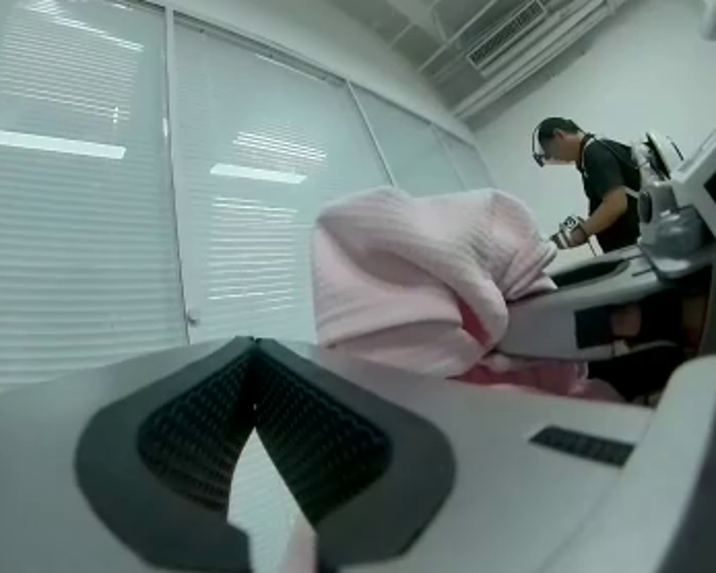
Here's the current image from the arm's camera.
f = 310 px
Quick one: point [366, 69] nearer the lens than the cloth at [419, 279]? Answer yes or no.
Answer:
no
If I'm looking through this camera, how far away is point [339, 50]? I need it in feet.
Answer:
5.2ft
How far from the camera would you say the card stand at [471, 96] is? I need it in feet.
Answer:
I'd need a view that shows the card stand, and this one doesn't.
